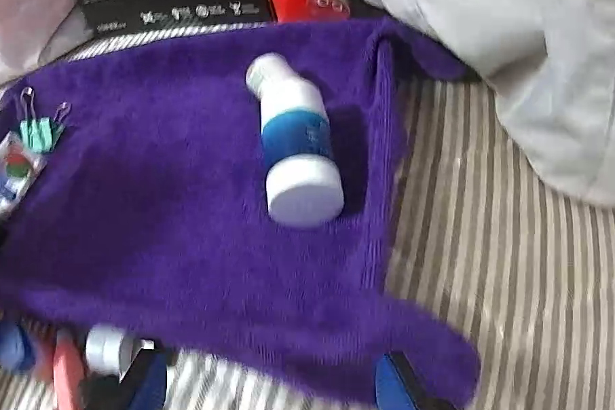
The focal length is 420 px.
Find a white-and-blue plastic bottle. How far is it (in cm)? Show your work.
Location: (298, 142)
Edges: (261, 145), (330, 134)
Span in the image = √((330 - 261)² + (145 - 134)²) = 70 px
Physical span ≈ 3.4 cm
Distance from the camera = focal length × physical span / span in the image = 420 × 3.4 / 70 = 20.4 cm
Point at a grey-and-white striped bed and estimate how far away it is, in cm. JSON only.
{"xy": [569, 366], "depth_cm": 14.6}
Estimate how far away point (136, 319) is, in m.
0.17
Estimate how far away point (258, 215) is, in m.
0.22
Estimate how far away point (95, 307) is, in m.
0.18
